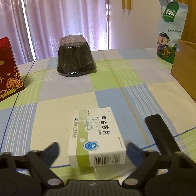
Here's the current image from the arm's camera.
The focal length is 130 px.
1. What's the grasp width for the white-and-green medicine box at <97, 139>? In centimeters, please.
7.0
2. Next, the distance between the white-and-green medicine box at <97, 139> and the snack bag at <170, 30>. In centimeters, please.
48.6
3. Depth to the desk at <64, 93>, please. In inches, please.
12.7
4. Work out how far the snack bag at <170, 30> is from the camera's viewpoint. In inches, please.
14.1
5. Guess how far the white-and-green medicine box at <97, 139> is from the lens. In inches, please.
6.6
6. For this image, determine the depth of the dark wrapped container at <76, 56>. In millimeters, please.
352
